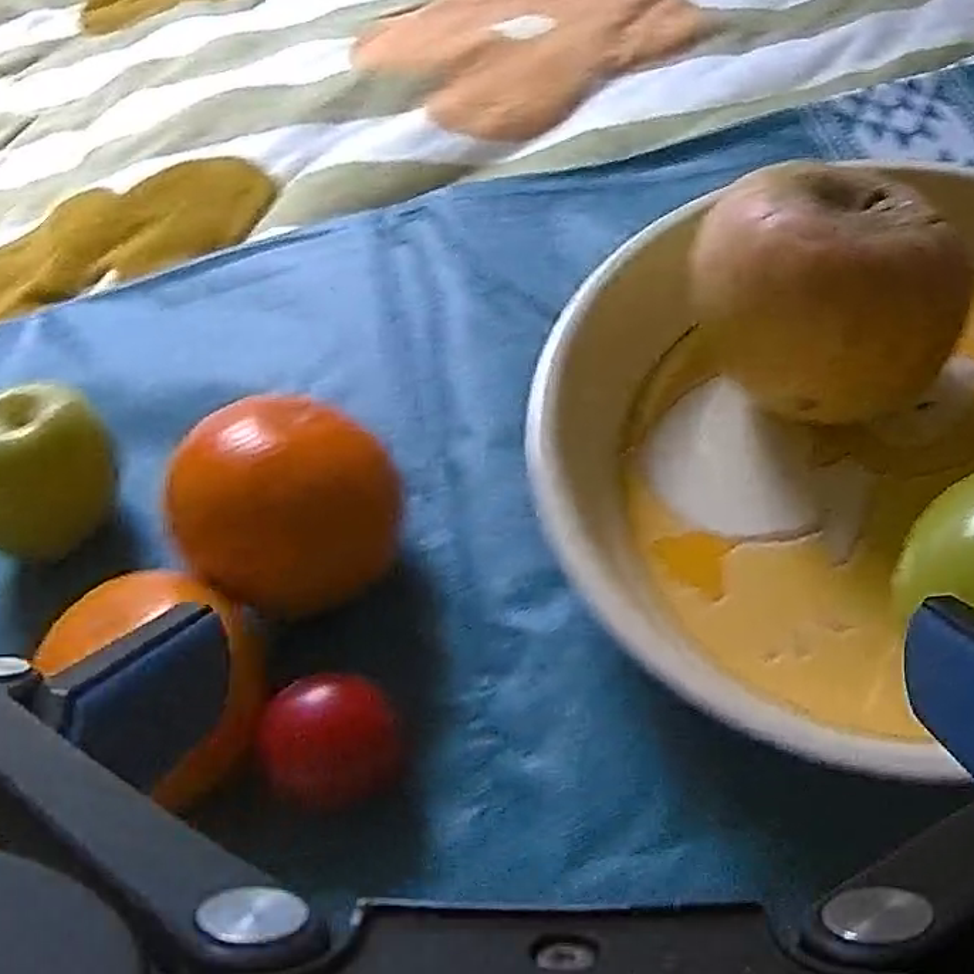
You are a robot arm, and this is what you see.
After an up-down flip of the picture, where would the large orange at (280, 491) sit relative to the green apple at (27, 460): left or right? right
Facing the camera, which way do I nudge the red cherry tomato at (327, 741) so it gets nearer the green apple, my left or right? right
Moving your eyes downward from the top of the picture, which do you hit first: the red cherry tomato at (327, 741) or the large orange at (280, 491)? the large orange
